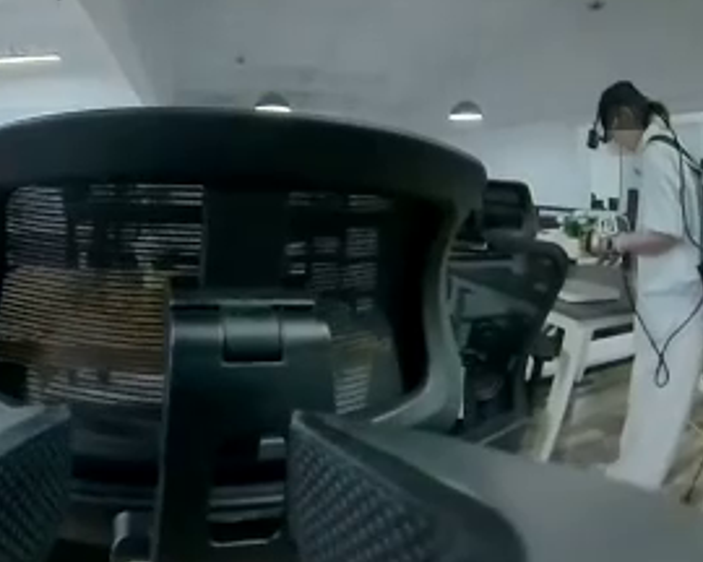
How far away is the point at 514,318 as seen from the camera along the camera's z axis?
1164 mm

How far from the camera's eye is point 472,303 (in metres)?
1.174

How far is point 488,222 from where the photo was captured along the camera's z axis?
1.080 metres

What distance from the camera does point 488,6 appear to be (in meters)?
4.056

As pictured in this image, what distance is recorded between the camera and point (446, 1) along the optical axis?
12.964ft

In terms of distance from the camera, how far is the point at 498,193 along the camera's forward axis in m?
1.064

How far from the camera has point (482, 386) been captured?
1235 millimetres
